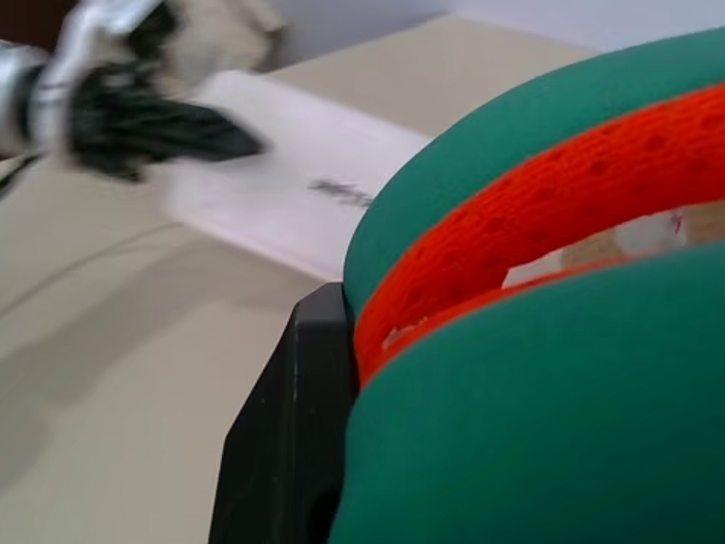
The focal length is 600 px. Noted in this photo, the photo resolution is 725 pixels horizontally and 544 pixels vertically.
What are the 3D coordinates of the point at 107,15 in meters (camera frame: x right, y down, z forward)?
(-0.141, -0.142, 0.314)

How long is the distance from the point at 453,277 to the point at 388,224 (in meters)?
0.01

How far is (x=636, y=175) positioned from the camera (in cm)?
6.3

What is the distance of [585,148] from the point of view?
63 millimetres

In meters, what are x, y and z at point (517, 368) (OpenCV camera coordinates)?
(0.015, 0.009, 0.058)

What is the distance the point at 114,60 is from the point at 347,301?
0.30 m

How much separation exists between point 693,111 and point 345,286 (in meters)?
0.05

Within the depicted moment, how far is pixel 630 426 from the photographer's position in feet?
0.17

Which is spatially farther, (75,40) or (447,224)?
(75,40)

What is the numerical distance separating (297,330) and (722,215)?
0.157 ft

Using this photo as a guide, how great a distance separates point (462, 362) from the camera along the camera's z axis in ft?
0.20

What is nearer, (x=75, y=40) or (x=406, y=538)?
(x=406, y=538)

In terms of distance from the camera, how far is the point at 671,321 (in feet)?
0.18

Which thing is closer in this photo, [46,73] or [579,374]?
[579,374]

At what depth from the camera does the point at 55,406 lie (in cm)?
35.2

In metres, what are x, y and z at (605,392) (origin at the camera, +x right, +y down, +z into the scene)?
(0.021, 0.011, 0.054)

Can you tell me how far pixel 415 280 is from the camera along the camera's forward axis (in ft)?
0.22

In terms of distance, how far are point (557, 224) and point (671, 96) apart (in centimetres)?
1.7

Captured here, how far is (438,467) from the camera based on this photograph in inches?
2.31

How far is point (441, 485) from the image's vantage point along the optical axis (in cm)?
5.8
